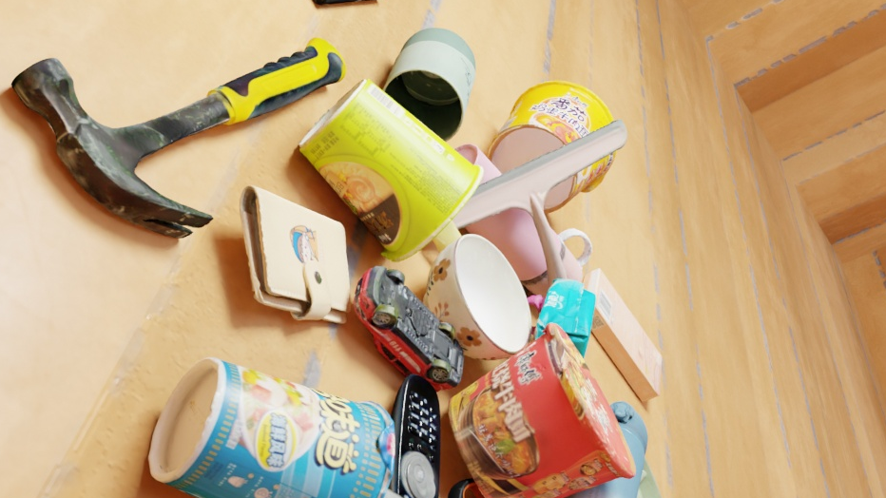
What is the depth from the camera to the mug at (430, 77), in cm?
87.8
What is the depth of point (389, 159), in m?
0.661
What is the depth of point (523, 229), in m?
0.868
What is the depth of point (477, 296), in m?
0.739
